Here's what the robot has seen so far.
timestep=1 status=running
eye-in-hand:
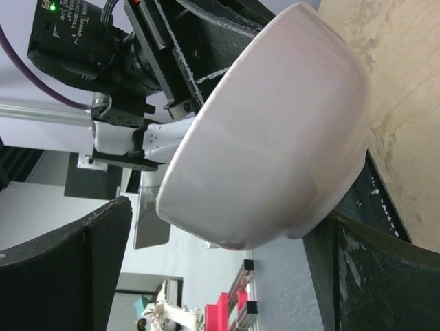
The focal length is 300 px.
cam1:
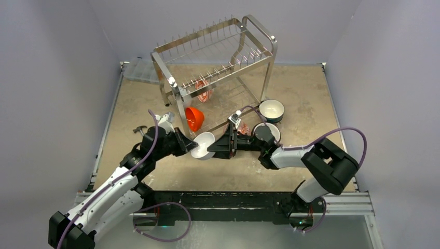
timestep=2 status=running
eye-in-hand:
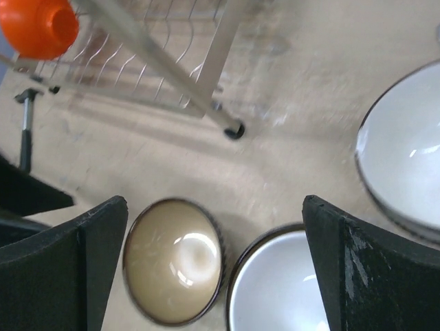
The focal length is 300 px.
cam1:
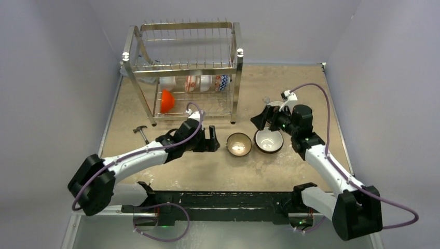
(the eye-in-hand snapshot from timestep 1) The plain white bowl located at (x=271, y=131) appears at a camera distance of 0.09m.
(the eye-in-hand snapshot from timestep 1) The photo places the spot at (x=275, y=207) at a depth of 0.09m.
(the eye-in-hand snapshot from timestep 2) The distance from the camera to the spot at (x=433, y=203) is 0.16m.
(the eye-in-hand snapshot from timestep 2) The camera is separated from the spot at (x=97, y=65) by 0.49m.
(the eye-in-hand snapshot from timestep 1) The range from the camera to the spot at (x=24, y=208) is 3.02m.
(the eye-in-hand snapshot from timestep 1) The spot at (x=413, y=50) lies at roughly 0.29m from the camera.
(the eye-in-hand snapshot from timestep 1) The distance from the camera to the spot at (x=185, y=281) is 2.60m.
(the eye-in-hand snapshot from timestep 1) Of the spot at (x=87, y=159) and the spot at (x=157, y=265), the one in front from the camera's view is the spot at (x=87, y=159).
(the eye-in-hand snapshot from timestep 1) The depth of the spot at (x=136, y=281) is 2.63m.
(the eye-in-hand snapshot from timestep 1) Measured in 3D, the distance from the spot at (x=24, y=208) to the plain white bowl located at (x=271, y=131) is 3.59m.
